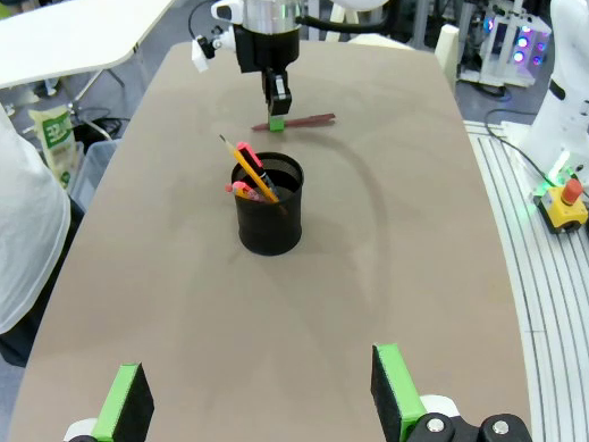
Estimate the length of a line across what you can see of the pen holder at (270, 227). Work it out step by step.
Actual size ~ 7.2 cm
Edge pixels: (236, 202), (299, 205)
Apparent size = sqrt((299 - 236)**2 + (205 - 202)**2) = 63 px
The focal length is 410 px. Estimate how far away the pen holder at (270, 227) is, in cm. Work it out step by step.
Depth = focal length * actual size / apparent size = 410 * 7.2 / 63 = 46.9 cm
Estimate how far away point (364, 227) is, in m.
0.533
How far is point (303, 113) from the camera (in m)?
0.683
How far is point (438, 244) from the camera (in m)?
0.508
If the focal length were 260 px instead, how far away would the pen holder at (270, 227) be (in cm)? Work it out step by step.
Depth = focal length * actual size / apparent size = 260 * 7.2 / 63 = 29.7 cm
